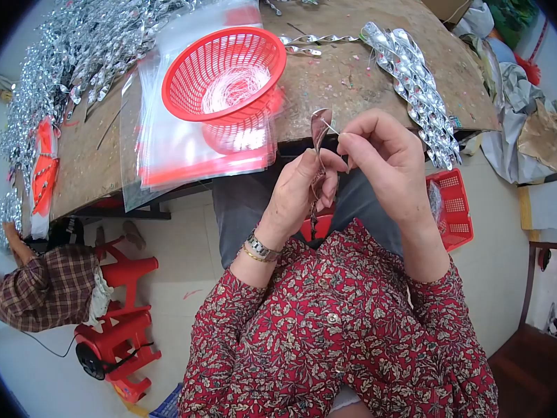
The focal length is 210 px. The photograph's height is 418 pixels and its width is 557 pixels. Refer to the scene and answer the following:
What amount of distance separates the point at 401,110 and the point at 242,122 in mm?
271

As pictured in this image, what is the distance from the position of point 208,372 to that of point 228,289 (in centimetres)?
12.6

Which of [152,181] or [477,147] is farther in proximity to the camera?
[477,147]

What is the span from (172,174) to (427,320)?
0.46 metres

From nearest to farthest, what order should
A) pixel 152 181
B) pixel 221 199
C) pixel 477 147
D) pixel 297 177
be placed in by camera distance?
pixel 297 177 < pixel 152 181 < pixel 221 199 < pixel 477 147

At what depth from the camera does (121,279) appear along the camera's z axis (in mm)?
837

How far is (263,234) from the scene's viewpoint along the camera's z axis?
0.879 feet

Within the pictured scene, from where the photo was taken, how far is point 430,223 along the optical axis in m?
0.18

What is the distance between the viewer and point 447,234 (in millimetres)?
921

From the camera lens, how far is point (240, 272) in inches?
11.16

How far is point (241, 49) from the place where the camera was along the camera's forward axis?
29.2cm

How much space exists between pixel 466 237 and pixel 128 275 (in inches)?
70.18

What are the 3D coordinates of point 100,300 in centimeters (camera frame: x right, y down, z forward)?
(-80.8, 40.1, 64.5)

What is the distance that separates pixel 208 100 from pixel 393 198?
318 mm

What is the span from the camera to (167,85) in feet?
0.84

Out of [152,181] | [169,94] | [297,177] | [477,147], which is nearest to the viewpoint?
[297,177]

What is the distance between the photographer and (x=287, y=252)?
1.264 ft

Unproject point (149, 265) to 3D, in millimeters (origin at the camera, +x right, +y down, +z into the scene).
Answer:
(-740, 316, 1035)

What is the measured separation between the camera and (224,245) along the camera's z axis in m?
0.42

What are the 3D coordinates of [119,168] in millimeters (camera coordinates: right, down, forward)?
(-329, -85, 346)

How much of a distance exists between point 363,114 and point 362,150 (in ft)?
0.11

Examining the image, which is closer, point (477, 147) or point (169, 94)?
point (169, 94)

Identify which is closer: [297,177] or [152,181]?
[297,177]
